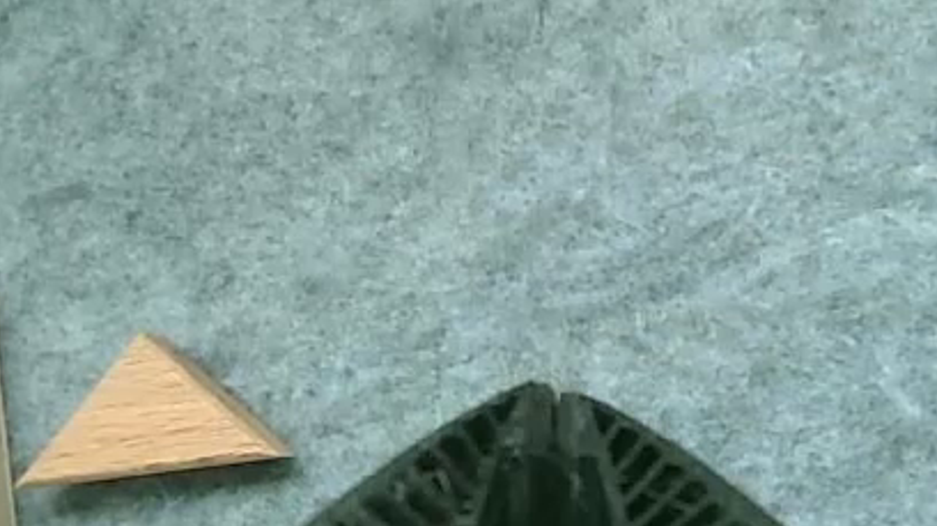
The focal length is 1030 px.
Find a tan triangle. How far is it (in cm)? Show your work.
Position in the image: (155, 414)
Edges: (138, 336), (155, 471)
Size in the image = sqrt((155 - 138)^2 + (471 - 336)^2) = 136 px
True size ≈ 2.4 cm
Depth = focal length * true size / size in the image = 1030 * 2.4 / 136 = 18.2 cm
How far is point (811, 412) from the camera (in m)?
0.175
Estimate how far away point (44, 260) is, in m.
0.200
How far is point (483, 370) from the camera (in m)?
0.184
